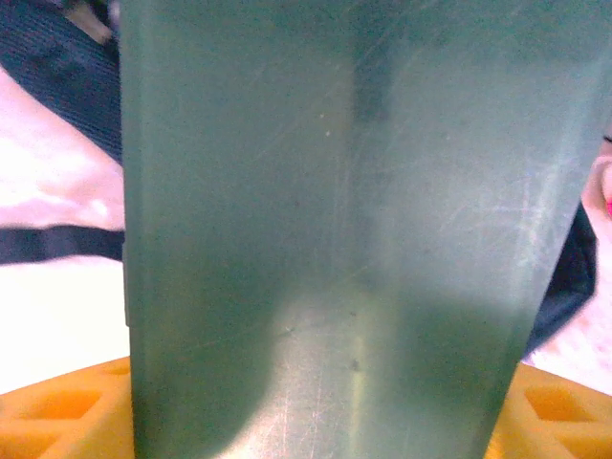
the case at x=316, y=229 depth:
0.056 metres
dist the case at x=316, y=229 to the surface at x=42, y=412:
0.053 metres
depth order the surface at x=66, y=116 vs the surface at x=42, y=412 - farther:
the surface at x=66, y=116
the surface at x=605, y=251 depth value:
0.490 metres
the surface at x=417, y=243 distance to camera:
0.056 metres
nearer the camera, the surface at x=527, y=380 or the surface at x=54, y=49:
the surface at x=527, y=380
